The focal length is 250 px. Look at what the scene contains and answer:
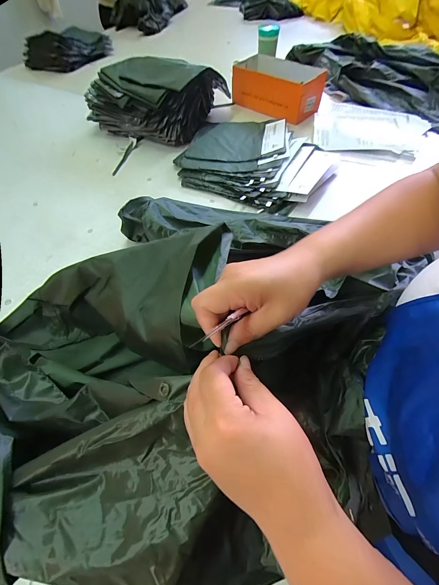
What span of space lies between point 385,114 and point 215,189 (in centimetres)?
77.5

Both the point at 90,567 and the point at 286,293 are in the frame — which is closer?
the point at 286,293

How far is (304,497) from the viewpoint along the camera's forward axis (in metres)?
0.149

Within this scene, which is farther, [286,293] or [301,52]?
[301,52]

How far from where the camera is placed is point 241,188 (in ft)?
2.250

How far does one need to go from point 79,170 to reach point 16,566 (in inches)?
33.40

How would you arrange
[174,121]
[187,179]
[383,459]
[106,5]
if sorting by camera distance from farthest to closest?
[106,5], [174,121], [187,179], [383,459]

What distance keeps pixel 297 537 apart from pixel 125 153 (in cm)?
95.2

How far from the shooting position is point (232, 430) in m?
0.152

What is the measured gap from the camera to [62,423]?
1.050ft

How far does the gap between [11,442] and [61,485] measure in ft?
0.265

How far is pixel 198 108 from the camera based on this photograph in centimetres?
86.7

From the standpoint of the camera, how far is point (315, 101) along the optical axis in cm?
98.4

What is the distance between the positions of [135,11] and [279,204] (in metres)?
1.539

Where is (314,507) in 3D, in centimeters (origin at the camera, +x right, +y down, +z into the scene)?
(5.6, 12.8, 14.9)

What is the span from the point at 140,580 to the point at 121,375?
0.834ft

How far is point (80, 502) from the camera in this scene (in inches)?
10.36

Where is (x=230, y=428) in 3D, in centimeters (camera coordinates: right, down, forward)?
(0.6, 8.3, 15.3)

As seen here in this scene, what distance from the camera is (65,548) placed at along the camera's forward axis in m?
0.247

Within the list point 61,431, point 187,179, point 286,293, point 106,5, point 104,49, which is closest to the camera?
point 286,293

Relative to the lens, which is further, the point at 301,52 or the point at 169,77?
the point at 301,52

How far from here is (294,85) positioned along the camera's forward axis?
0.864 meters

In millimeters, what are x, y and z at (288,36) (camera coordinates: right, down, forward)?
(538, -2004, 2016)
